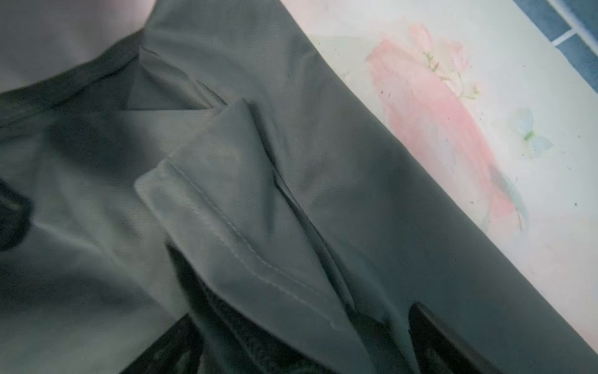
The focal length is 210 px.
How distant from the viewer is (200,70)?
0.411 feet

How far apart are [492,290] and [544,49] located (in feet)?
0.82

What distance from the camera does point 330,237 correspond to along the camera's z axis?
0.13 m

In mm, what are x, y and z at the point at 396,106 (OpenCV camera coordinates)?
(72, -65, 164)

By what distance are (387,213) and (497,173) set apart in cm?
11.3

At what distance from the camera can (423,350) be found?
0.266ft

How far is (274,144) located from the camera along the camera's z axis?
5.04 inches

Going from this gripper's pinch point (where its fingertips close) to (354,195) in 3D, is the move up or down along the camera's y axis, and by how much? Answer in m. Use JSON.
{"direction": "up", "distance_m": 0.050}

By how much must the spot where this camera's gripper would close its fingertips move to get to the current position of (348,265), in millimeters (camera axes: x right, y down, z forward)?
(28, -11, 32)

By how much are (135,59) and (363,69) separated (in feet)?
0.50

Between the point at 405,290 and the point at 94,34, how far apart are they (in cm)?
23.6

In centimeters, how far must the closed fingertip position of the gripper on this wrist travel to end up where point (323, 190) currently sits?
6.6

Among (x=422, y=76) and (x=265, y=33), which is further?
(x=422, y=76)

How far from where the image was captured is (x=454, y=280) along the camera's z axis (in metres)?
0.14

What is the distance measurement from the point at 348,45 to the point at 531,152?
18.6 centimetres

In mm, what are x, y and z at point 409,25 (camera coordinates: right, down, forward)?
(92, -138, 183)

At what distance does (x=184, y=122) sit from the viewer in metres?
0.12

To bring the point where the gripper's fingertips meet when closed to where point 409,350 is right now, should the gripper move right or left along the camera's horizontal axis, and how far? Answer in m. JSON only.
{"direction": "right", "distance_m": 0.064}

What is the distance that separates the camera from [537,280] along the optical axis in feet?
0.54

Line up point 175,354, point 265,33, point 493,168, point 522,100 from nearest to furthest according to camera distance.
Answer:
point 175,354 < point 265,33 < point 493,168 < point 522,100

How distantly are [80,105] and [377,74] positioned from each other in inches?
7.54

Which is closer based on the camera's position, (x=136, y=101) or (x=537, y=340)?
(x=136, y=101)

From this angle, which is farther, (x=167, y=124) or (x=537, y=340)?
(x=537, y=340)

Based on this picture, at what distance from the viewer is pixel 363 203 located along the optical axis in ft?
0.45

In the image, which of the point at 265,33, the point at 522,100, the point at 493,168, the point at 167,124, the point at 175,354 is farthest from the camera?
the point at 522,100

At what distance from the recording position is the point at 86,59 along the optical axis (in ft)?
0.39

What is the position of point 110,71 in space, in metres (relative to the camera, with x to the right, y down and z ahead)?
(-0.109, -0.065, 0.119)
